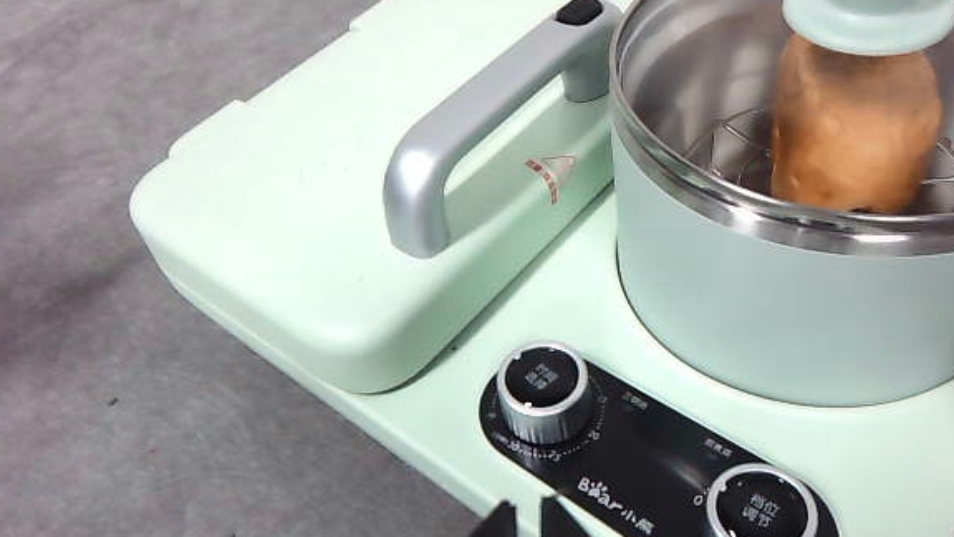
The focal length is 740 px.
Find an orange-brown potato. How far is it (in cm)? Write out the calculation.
Location: (855, 116)
Opposite edges: (773, 116), (935, 140)
Size in pixels = √((935 − 773)² + (140 − 116)²) = 164 px
True size ≈ 5.4 cm
Depth = focal length × true size ÷ size in pixels = 740 × 5.4 ÷ 164 = 24.4 cm
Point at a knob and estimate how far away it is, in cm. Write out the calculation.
Location: (761, 509)
Opposite edges: (709, 526), (817, 526)
Size in pixels = 817 − 709 = 108 px
True size ≈ 3.1 cm
Depth = focal length × true size ÷ size in pixels = 740 × 3.1 ÷ 108 = 21.2 cm
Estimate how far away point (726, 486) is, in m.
0.23
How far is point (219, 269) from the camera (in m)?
0.30
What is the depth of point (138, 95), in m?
0.55
